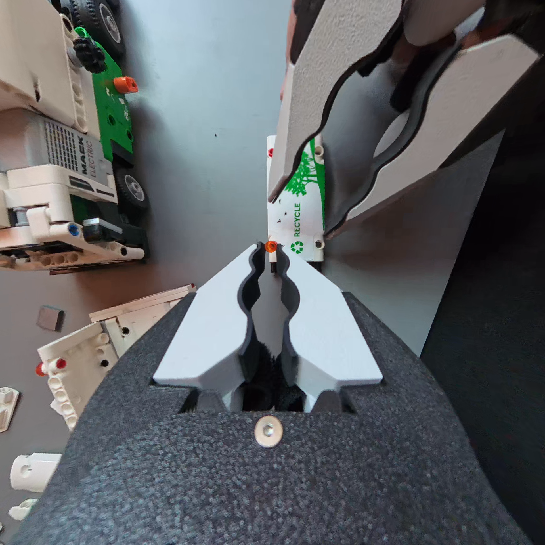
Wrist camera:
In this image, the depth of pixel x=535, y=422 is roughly 119 mm.
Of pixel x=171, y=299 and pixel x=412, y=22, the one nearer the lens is pixel x=412, y=22.
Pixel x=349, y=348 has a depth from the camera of 73 mm.
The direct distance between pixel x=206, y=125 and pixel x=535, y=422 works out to 267 mm.
